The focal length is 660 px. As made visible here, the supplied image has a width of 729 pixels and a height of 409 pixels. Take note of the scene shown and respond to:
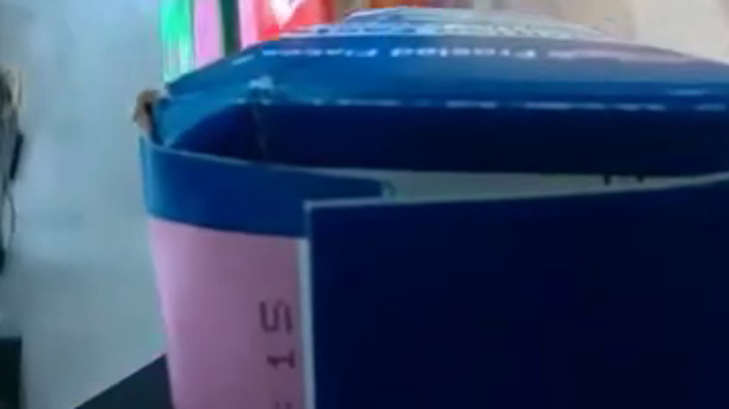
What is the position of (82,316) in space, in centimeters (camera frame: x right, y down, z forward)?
(-91.5, 36.1, 218.3)

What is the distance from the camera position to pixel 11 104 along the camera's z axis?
2596mm

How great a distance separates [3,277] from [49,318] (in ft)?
1.293

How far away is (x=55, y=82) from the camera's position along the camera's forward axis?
2391 mm

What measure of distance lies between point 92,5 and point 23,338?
1.215 metres

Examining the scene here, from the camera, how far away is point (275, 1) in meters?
0.242

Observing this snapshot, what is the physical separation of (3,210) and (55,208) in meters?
0.421

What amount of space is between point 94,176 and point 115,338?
1.764 ft

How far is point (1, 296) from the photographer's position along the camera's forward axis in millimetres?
2555

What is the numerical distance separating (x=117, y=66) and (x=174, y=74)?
2.038 meters

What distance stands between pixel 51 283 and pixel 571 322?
2.531 meters

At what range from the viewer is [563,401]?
57 mm

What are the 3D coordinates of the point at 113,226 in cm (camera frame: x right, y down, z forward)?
(-79.1, 6.8, 210.2)

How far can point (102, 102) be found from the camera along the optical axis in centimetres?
218.3

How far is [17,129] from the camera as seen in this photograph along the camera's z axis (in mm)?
2565

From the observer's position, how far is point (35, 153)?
245.6 cm

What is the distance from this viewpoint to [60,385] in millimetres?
2246

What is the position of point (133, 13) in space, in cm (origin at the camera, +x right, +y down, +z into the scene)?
(-74.0, -61.5, 209.9)
